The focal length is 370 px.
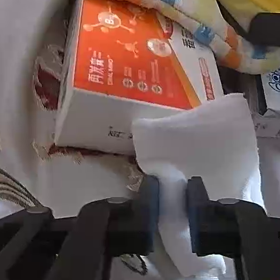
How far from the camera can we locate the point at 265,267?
6.9 centimetres

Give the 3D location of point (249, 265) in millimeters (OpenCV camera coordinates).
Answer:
(22, 26, 71)

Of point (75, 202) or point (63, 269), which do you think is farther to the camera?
point (75, 202)

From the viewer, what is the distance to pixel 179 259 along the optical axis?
0.130 meters

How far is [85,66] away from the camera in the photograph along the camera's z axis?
0.157 m

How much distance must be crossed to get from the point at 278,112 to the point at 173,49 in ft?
0.242

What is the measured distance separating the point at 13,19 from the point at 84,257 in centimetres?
16.0

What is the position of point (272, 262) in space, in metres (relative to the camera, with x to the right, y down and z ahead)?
(0.027, 0.026, 0.070)

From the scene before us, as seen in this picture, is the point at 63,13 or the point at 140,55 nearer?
the point at 140,55

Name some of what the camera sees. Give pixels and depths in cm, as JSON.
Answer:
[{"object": "white sock", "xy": [203, 143], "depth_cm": 14.8}, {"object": "orange box", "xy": [129, 64], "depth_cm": 16.7}]

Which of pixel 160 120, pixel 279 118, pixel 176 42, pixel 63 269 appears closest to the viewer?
pixel 63 269

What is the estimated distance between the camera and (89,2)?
0.181m

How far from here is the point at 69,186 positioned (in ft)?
0.567

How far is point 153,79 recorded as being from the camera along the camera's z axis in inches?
6.59

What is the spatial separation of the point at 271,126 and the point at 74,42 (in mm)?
130

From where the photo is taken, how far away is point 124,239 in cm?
9.6

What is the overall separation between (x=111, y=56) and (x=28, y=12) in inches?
2.67

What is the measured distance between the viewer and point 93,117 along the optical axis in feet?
0.535
